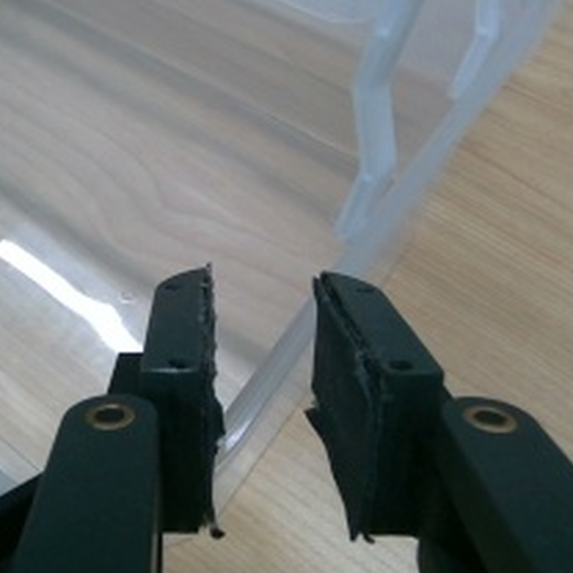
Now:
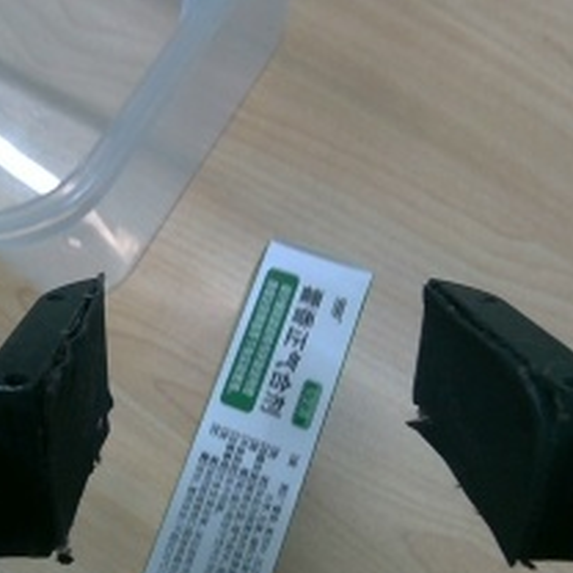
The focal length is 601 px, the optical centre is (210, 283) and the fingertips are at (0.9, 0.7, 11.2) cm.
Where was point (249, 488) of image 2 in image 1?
out of view
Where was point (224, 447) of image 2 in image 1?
out of view
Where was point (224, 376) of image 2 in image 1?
out of view
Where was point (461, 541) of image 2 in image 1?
out of view
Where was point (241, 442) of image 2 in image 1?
out of view
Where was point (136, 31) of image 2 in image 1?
[234, 219]
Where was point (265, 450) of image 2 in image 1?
out of view
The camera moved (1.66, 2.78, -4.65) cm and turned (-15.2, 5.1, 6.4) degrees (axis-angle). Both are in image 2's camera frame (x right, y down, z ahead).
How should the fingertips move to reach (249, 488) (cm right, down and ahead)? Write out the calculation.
In image 1: out of view, so can't triangulate
Depth ≈ 14.0 cm
Right of the camera = (x - centre x) × depth / focal length = (249 - 210) × 14.0 / 601 = 0.9 cm
Down from the camera = (y - centre y) × depth / focal length = (488 - 283) × 14.0 / 601 = 4.8 cm
From the fingertips = (right, down, depth) - fingertips = (0.9, 4.8, 14.0) - (0.9, 0.7, 11.2) = (0.0, 4.1, 2.8) cm
Would the fingertips close on that exact spot? no
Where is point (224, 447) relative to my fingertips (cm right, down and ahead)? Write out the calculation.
In image 1: out of view, so can't triangulate
Depth ≈ 14.2 cm
Right of the camera = (x - centre x) × depth / focal length = (224 - 210) × 14.2 / 601 = 0.3 cm
Down from the camera = (y - centre y) × depth / focal length = (447 - 283) × 14.2 / 601 = 3.9 cm
From the fingertips = (right, down, depth) - fingertips = (0.3, 3.9, 14.2) - (0.9, 0.7, 11.2) = (-0.6, 3.2, 3.0) cm
Would the fingertips close on that exact spot? no
